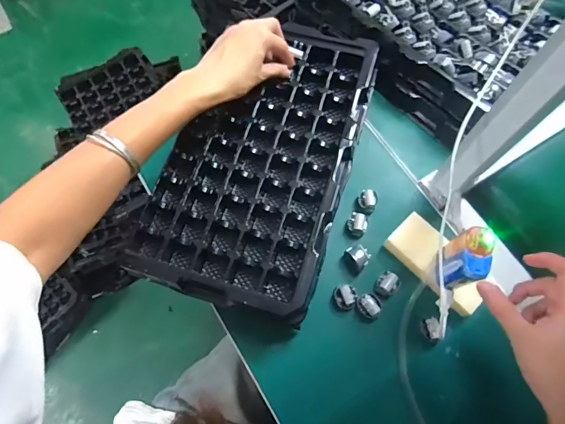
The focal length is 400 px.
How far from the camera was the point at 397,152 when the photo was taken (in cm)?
52.7

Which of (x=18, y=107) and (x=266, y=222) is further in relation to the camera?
(x=18, y=107)

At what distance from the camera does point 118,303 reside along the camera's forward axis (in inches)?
45.92

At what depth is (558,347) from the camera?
1.039ft

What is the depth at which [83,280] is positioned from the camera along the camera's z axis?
3.644 ft

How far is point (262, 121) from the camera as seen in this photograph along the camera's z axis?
0.483 metres

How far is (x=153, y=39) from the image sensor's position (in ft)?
5.739

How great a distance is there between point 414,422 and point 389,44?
1.479 ft

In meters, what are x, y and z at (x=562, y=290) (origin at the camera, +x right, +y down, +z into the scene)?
(0.242, 0.068, 0.344)

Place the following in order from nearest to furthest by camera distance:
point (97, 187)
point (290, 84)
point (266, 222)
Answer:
1. point (97, 187)
2. point (266, 222)
3. point (290, 84)

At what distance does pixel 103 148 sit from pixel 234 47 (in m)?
0.177

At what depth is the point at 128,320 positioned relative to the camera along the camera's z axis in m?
1.158

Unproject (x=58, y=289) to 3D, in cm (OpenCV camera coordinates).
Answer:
(-60.7, 21.1, 107.7)

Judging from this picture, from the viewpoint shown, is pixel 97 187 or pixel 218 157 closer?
pixel 97 187

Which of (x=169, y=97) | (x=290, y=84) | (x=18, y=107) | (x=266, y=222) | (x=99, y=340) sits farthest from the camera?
(x=18, y=107)

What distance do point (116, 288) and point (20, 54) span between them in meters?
1.117

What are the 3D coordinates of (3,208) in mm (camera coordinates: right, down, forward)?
(-219, -3, 312)

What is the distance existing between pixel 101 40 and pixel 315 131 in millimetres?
1606

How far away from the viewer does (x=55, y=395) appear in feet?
3.569

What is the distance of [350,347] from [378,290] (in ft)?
0.237

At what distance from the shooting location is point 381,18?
20.93 inches

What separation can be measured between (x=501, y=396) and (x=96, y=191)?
466 millimetres

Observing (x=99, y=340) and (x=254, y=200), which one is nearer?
(x=254, y=200)
